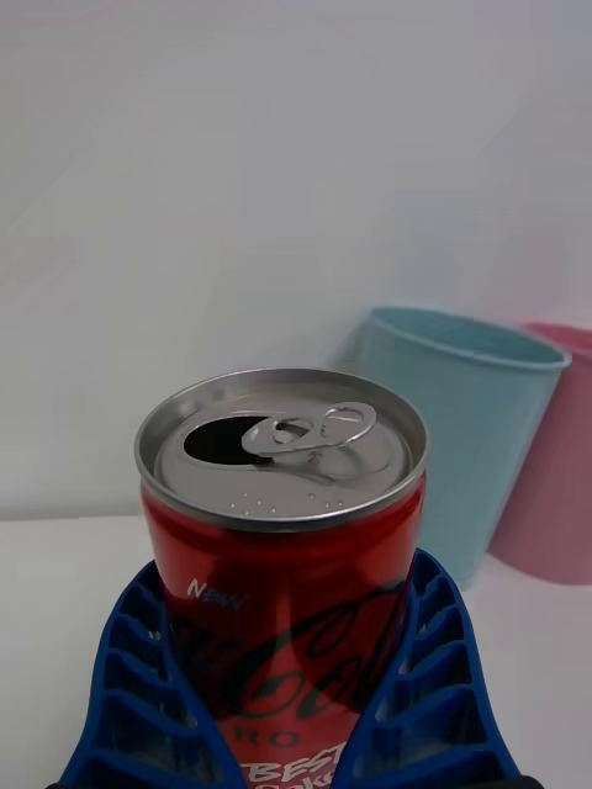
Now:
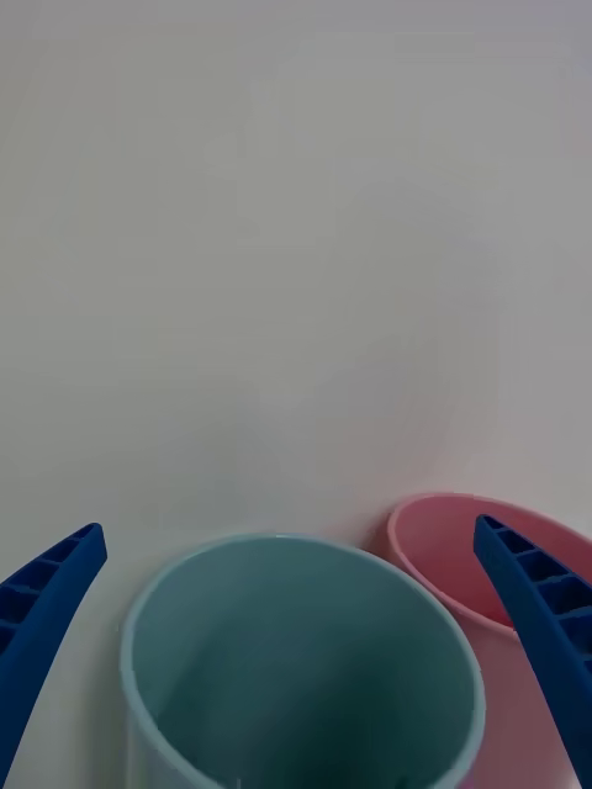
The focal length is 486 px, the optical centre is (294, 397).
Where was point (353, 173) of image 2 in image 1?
[520, 82]
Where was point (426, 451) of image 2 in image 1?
[550, 295]
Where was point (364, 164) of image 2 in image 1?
[528, 76]
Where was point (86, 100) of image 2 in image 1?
[384, 38]
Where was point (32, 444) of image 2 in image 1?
[327, 222]
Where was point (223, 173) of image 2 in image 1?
[443, 79]
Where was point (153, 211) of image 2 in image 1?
[404, 99]
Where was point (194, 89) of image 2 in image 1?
[435, 31]
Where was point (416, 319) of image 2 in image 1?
[552, 190]
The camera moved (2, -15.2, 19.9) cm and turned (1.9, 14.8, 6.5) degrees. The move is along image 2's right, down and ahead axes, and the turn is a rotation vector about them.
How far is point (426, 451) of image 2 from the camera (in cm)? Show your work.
Same point in image 1: (550, 295)
Lens distortion: small
Without the rotation = (550, 295) rotated by (-1.9, -14.8, -6.5) degrees = (394, 301)
Disparity in y = 301 - 451 = -150 px
Pixels from centre = 301 - 397 = -96 px
Depth = (focal length * move down - pixels from centre * move ahead) / disparity = (486 * (-15.2) - (-96) * 19.9) / (-150) = (-7387.2 - (-1910.4)) / (-150) = -5476.8 / (-150) = 36.5 cm
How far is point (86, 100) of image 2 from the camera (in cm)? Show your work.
Same point in image 1: (384, 38)
Lens distortion: small
Without the rotation = (384, 38) rotated by (-1.9, -14.8, -6.5) degrees = (218, 63)
Disparity in x = 218 - 86 = 132 px
Pixels from centre = 218 - 294 = -76 px
Depth = (focal length * move right - pixels from centre * move ahead) / disparity = (486 * 2 - (-76) * 19.9) / 132 = (972 - (-1512.4)) / 132 = 2484.4 / 132 = 18.8 cm
